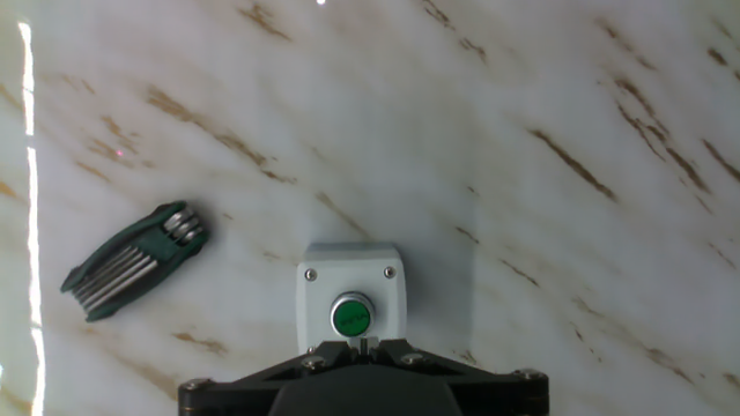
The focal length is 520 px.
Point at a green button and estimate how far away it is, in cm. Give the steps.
Pixel: (350, 317)
Edge pixels: (338, 306), (364, 331)
Size in the image = sqrt((364 - 338)**2 + (331 - 306)**2) = 36 px
Physical size ~ 2.3 cm
Distance = focal length * physical size / size in the image = 520 * 2.3 / 36 = 33.2 cm
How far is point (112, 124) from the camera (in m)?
0.388
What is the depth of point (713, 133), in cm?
40.7
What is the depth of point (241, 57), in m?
0.387
